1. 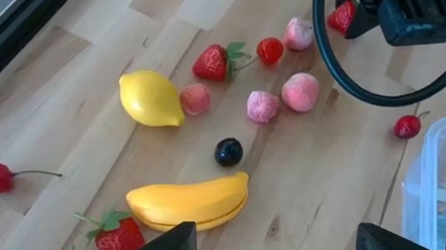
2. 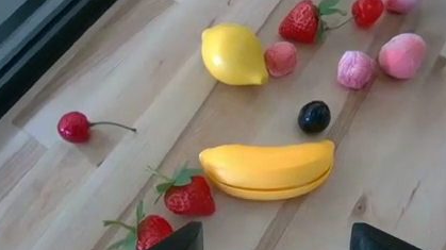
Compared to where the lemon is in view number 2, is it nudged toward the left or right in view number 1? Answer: Left.
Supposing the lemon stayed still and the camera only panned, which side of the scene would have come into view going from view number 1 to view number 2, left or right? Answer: Left.
